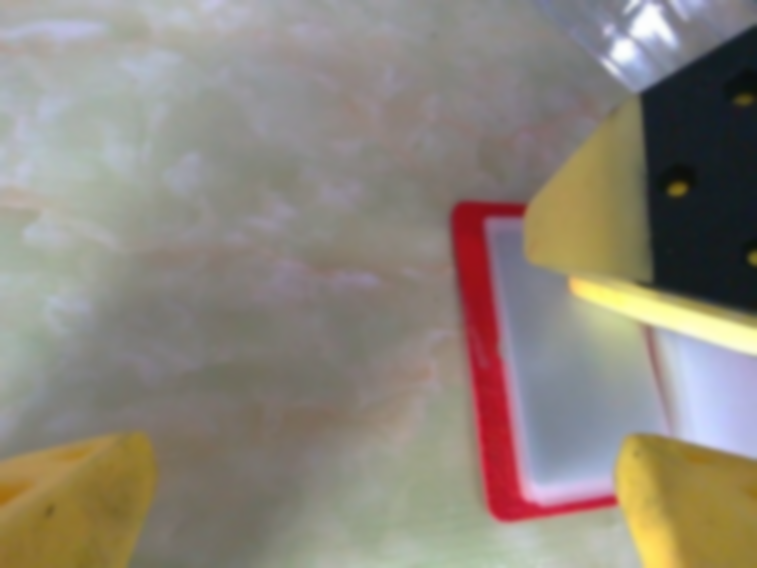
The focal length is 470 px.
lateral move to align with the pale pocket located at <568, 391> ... 6.5 cm right.
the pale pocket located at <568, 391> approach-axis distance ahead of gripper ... 5.7 cm.
